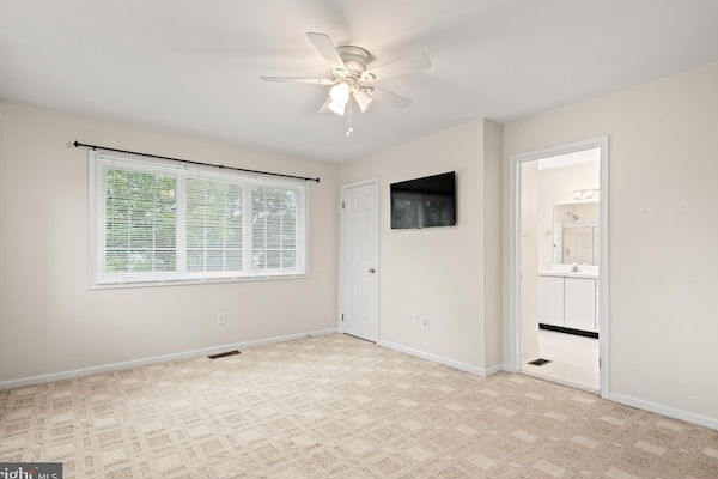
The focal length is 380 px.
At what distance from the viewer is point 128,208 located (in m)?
3.98

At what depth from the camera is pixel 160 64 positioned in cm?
267

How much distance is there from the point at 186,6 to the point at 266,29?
1.40 ft

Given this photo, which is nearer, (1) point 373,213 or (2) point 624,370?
(2) point 624,370

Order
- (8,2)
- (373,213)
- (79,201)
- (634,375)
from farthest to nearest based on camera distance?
1. (373,213)
2. (79,201)
3. (634,375)
4. (8,2)

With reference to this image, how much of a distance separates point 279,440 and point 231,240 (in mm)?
2755

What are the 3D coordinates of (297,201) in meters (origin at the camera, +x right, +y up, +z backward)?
(-0.85, 0.53, -5.34)

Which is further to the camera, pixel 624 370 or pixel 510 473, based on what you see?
pixel 624 370

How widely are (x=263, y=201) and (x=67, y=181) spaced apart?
203 cm

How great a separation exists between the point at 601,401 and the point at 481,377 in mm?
975

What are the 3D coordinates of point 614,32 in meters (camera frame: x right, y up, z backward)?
(1.51, 1.22, -2.24)

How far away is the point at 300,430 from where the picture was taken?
265 cm

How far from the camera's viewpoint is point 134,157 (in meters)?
4.00

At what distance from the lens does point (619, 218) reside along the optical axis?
3091 mm

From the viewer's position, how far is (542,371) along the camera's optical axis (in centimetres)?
385

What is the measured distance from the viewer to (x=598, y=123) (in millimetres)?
3213

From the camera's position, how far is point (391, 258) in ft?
15.7

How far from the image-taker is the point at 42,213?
3.53 metres

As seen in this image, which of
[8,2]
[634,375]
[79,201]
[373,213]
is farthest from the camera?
[373,213]

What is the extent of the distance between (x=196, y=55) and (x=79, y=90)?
134 centimetres

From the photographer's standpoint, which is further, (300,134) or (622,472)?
(300,134)

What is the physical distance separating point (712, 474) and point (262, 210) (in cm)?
462

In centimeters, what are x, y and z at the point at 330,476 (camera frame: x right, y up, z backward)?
(-15, -130, -213)
